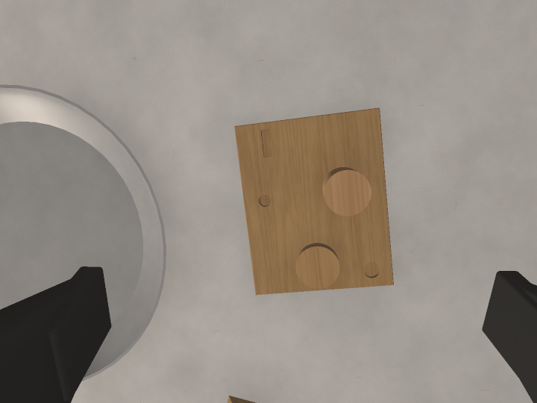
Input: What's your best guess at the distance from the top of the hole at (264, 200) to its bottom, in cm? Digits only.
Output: 0.4
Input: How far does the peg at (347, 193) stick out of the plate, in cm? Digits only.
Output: 3.7
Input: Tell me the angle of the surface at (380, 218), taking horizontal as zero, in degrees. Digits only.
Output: 0
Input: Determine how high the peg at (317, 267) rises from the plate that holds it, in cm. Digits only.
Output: 1.1
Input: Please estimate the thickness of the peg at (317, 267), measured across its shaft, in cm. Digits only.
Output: 3.3
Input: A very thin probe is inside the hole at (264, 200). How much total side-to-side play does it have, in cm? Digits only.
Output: 0.9
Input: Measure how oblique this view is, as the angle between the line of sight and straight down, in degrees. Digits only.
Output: 10
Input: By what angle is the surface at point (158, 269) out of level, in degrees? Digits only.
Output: 41
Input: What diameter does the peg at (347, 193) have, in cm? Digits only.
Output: 3.1
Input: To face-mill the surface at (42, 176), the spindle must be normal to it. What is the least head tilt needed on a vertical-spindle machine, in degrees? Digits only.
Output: 0
